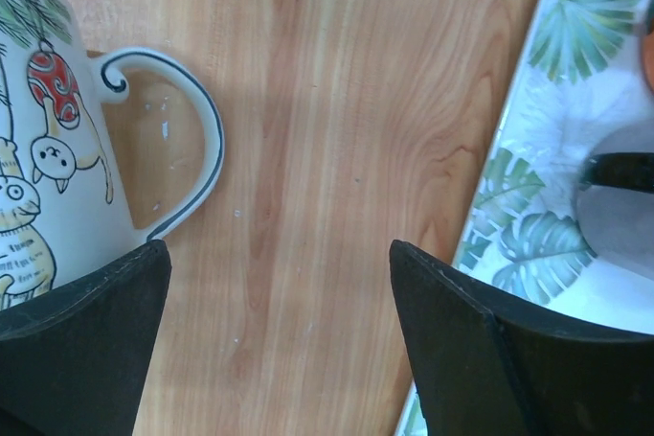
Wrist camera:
If the mug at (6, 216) were moved farther out on its current side of the gripper, which way would it go in the image, left or right?
Options: right | left
left
If the robot visits the mug first and then the handle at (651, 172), which way does it travel between them, right or left?
Options: right | left
right
Annotating this image, I draw a line starting at the handle and ending at the gripper. Does it head left or right?
Options: left | right
left
